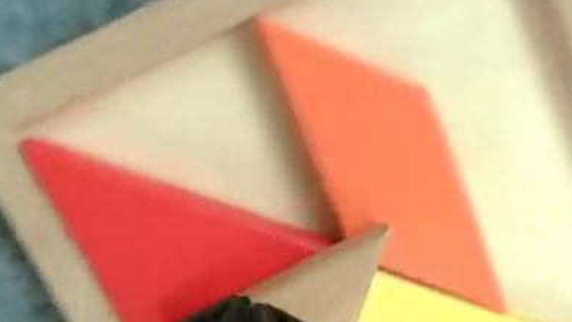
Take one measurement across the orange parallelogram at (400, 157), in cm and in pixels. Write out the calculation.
Real span ≈ 2.5 cm
Edge pixels: (324, 190), (445, 139)
Span in the image = √((445 - 324)² + (190 - 139)²) = 131 px
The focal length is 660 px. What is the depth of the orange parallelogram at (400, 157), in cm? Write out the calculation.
Distance from the camera = focal length × real span / span in the image = 660 × 2.5 / 131 = 12.6 cm
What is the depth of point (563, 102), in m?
0.130
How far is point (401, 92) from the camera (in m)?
0.125
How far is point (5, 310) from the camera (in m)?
0.135
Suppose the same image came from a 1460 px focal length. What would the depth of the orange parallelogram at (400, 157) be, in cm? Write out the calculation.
Distance from the camera = focal length × real span / span in the image = 1460 × 2.5 / 131 = 27.9 cm
